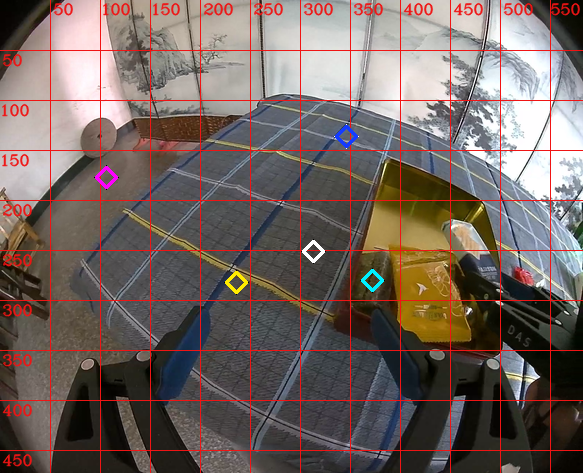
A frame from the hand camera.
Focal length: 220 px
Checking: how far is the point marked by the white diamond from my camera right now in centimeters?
24 cm
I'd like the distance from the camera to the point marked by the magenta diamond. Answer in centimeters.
144 cm
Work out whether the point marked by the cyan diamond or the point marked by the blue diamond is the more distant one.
The point marked by the blue diamond
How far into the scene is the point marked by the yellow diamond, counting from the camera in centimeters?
22 cm
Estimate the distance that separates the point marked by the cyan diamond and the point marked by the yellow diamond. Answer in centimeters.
13 cm
